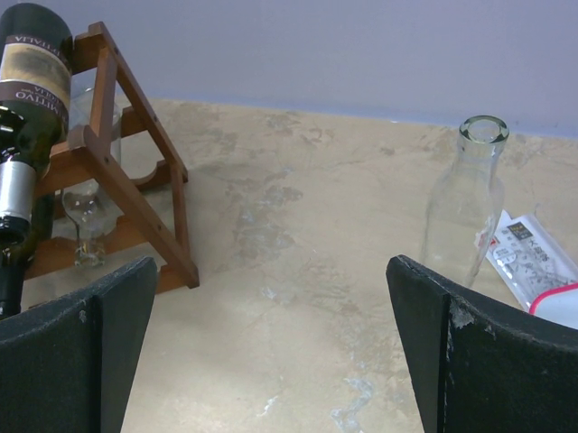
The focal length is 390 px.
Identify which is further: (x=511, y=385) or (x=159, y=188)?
(x=159, y=188)

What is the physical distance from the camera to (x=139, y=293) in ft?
0.426

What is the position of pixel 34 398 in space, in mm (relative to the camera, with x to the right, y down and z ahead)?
(-49, 35, 73)

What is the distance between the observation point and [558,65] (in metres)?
0.504

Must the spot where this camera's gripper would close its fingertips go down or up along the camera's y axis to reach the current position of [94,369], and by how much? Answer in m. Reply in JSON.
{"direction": "down", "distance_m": 0.021}

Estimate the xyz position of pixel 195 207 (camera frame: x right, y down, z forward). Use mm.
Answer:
(-149, -15, 618)

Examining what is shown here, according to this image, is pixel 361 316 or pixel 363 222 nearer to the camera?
pixel 361 316

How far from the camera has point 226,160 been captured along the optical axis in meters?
0.668

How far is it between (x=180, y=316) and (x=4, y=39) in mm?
362

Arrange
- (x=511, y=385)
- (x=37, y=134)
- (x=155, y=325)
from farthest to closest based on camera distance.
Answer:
(x=155, y=325)
(x=37, y=134)
(x=511, y=385)

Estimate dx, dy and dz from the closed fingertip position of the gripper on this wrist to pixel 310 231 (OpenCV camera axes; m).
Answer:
(0.036, 0.003, 0.401)

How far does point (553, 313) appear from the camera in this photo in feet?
1.282

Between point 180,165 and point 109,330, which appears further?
point 180,165

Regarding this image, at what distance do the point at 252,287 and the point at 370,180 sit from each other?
23.3cm

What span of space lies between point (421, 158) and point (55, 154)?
0.478 meters

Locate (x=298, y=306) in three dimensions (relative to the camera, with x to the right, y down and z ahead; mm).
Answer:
(11, 111, 486)

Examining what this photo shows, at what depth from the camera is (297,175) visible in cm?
61.7

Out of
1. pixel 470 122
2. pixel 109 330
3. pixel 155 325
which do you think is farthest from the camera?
pixel 155 325

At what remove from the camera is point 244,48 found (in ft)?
2.169

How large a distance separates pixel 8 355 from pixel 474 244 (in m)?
0.324

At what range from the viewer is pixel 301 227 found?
0.556 m

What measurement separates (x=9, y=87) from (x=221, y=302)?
0.327 m

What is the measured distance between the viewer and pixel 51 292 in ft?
1.866

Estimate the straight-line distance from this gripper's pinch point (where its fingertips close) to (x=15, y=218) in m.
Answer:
0.256

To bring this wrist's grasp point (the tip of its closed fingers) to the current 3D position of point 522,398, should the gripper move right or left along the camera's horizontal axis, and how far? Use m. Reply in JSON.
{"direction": "right", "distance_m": 0.049}

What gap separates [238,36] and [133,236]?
395mm

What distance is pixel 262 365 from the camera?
451 millimetres
